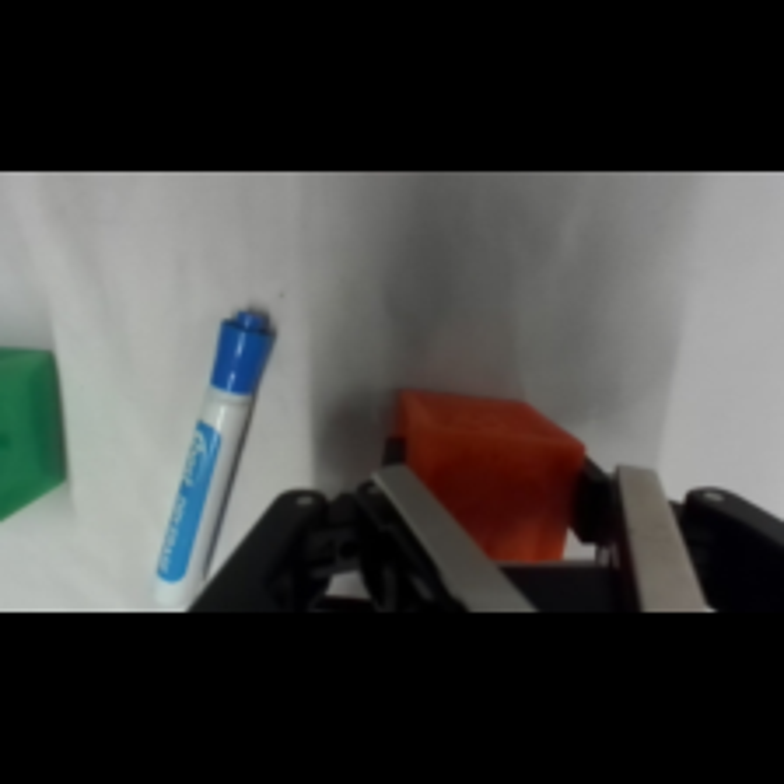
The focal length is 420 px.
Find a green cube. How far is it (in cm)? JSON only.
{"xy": [29, 418], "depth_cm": 15.3}
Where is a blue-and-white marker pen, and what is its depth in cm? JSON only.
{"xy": [246, 341], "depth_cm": 14.9}
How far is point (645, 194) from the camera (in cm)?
15.6
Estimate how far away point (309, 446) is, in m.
0.17
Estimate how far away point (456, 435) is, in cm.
12.4
